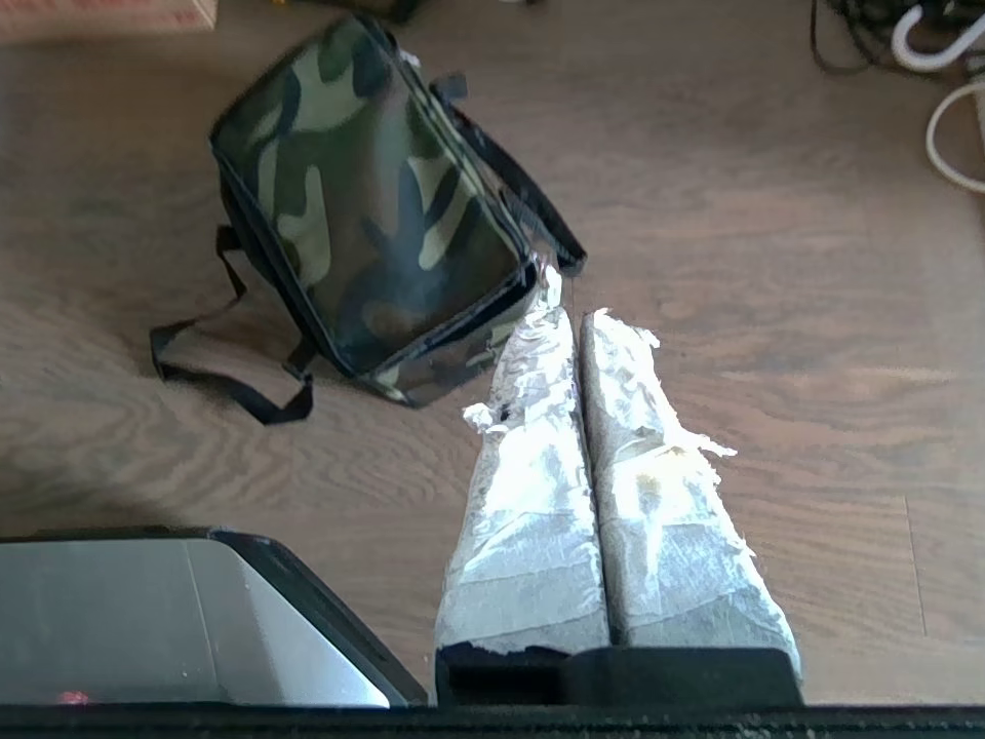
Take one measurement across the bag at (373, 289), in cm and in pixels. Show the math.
Physical span ≈ 32.8 cm
Edge pixels: (213, 129), (465, 381)
Span in the image = √((465 − 213)² + (381 − 129)²) = 356 px
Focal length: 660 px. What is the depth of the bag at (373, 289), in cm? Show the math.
Depth = focal length × physical span / span in the image = 660 × 32.8 / 356 = 60.8 cm
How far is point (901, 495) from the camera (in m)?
0.647
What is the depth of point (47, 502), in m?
0.698
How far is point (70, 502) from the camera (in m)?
0.696
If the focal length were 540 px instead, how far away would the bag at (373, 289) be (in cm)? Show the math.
Depth = focal length × physical span / span in the image = 540 × 32.8 / 356 = 49.8 cm
